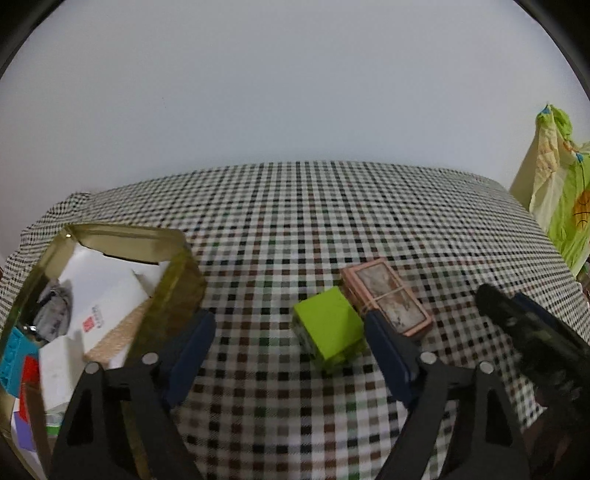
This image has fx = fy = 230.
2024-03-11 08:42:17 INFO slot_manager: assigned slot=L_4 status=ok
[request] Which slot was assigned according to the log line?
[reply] The assigned slot was L_4.
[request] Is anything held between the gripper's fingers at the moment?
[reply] It doesn't look like it's gripping anything, though its dark fingers reach in close to some of the objects.
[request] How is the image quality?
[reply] Fairly clear, slightly soft, with wide-angle distortion
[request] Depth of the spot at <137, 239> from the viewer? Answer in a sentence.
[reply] The scene depth at the spot at <137, 239> is 15.4 cm.
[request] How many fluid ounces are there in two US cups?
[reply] Two US cups hold 16 US fluid ounces.
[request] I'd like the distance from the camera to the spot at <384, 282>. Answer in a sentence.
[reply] Relative to the camera, the spot at <384, 282> sits at a depth of 14.9 cm.
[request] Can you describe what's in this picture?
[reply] A table covered with a black and white checked cloth stands in front of a plain pale wall, with a bright green block and a pinkish case with a windowed top in the middle. On the left is an open box full of mixed items, and a patterned green and yellow item is at the right edge. Dark gripper parts reach in from the bottom and the right.
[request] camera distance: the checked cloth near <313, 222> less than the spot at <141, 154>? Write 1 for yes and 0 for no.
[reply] 1
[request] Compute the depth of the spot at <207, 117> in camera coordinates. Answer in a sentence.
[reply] The spot at <207, 117> appears at a camera distance of 27.4 cm.
